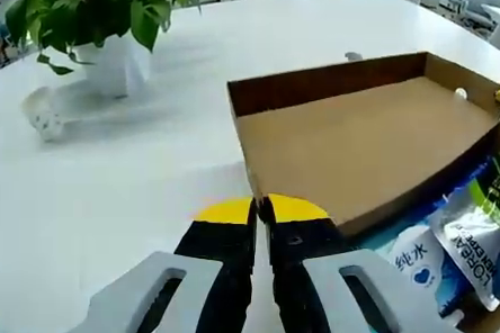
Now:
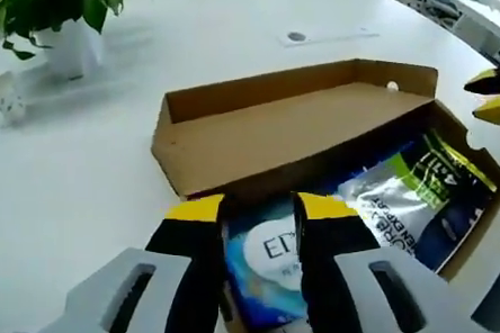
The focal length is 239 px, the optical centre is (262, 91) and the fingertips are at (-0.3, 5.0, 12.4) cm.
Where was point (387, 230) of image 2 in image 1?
[470, 257]
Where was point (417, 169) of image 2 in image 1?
[490, 193]
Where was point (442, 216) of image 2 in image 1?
out of view
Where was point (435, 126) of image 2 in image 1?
out of view
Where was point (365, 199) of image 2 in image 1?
[451, 228]
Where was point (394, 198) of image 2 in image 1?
[474, 224]
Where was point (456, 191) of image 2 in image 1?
out of view
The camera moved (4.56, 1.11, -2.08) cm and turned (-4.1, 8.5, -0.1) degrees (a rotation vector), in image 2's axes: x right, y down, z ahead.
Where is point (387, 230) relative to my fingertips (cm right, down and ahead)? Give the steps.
Same point in image 1: (470, 257)
Lens distortion: too large to triangulate
Estimated depth: about 14.5 cm
Right of the camera: about 9.8 cm
Down from the camera: about 11.0 cm
Offset = (right, down, depth) - fingertips = (9.8, 11.0, 14.5) - (-0.3, 5.0, 12.4) = (10.1, 6.0, 2.1) cm
Between the fingers? no
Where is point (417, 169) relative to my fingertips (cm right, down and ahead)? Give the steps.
Same point in image 1: (490, 193)
Lens distortion: too large to triangulate
Estimated depth: about 19.2 cm
Right of the camera: about 15.4 cm
Down from the camera: about 7.8 cm
Offset = (right, down, depth) - fingertips = (15.4, 7.8, 19.2) - (-0.3, 5.0, 12.4) = (15.7, 2.8, 6.8) cm
Between the fingers? no
